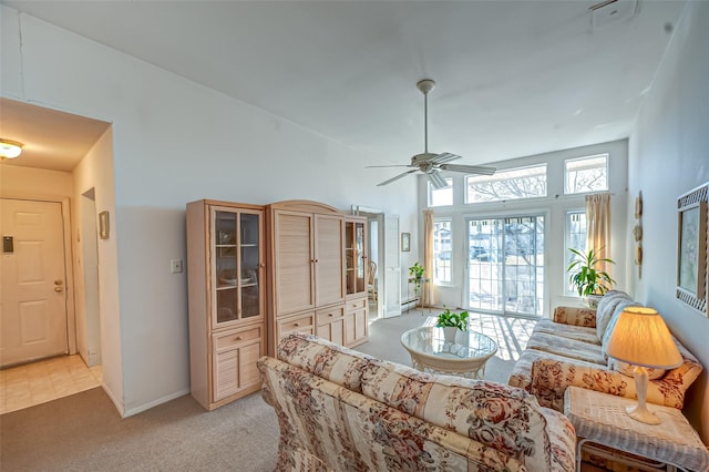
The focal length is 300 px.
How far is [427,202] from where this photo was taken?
21.8 ft

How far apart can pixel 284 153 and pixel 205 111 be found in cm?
102

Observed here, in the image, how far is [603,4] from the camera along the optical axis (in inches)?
78.6

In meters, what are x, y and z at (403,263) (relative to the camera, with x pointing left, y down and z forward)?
(-1.02, 0.56, 6.22)

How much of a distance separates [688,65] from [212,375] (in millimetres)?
4176

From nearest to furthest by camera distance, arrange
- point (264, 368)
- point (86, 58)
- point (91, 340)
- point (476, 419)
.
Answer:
point (476, 419) < point (264, 368) < point (86, 58) < point (91, 340)

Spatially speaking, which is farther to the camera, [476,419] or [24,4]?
[24,4]

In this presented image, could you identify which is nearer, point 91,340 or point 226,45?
point 226,45

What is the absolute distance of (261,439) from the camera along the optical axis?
2221mm

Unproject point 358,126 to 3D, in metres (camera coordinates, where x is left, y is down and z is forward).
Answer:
(-0.05, -1.47, 4.06)

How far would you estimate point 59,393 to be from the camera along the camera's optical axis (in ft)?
9.45

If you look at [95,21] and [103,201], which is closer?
[95,21]

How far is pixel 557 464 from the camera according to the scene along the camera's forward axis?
124cm

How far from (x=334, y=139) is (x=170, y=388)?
3638mm

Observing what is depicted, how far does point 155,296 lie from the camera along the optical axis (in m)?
2.69

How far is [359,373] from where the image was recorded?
1289 millimetres

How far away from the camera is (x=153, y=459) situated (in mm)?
2031

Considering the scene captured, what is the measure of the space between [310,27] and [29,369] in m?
4.72

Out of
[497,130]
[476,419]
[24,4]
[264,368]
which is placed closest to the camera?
[476,419]

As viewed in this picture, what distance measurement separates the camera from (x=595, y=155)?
16.1ft

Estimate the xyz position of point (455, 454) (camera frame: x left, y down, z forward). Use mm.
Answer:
(-319, 689, 951)

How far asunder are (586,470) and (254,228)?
3.08 metres

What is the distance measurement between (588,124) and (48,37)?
562 cm
